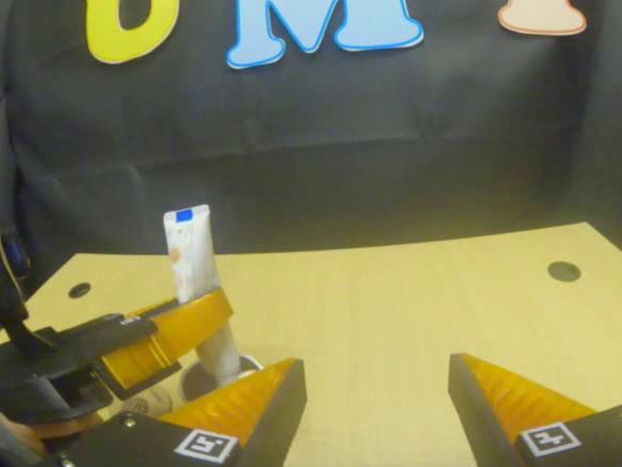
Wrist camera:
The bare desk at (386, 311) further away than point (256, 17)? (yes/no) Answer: No
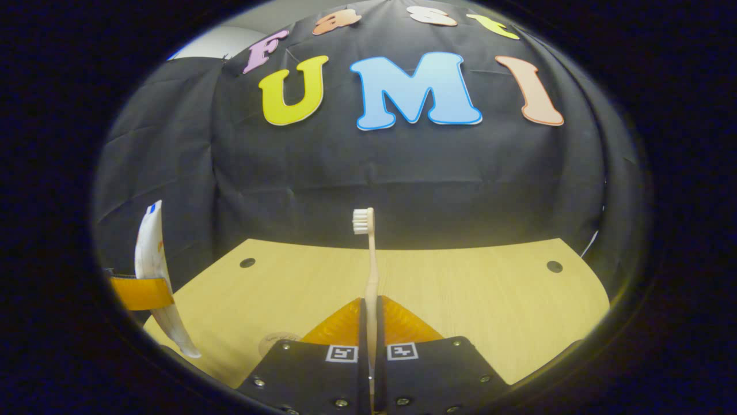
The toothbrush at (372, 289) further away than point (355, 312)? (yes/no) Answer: Yes
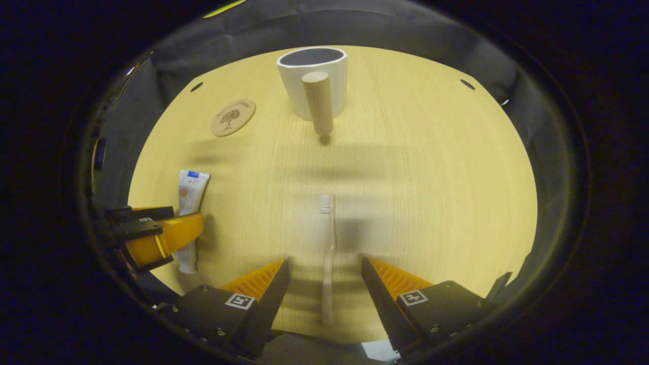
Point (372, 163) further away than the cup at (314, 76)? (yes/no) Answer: Yes
